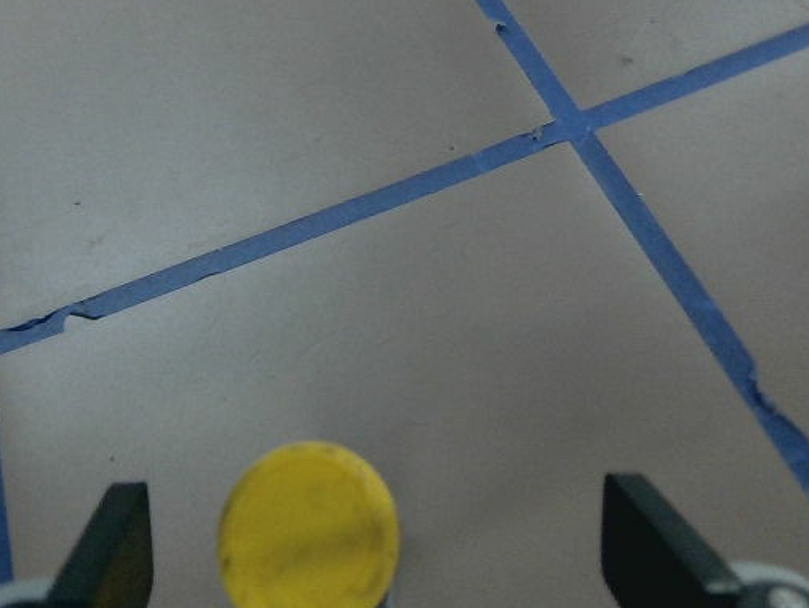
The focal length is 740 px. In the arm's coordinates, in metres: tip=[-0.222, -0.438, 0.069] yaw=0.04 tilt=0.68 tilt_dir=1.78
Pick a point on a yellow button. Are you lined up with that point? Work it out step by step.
Yellow button: at (307, 541)
Spot straight below the gripper: (372, 502)
Gap right in the picture ~ -0.014 m
Gap up in the picture ~ -0.006 m
Picture right, in the arm's axes = (cos(yaw), sin(yaw)) = (cos(0.04), sin(0.04)) = (0.999, 0.040)
Picture up, in the arm's axes = (-sin(yaw), cos(yaw)) = (-0.040, 0.999)
Move = gap right * picture right + gap up * picture up = -0.014 * (0.999, 0.040) + (-0.006) * (-0.040, 0.999) = (-0.014, -0.007) m
Target = tip + move = (-0.222, -0.438) + (-0.014, -0.007) = (-0.236, -0.445) m
Length of the move = sqrt((-0.014)**2 + (-0.007)**2) = 0.016 m
Lined up (within 0.02 m)? 0.016 < 0.02, so yes
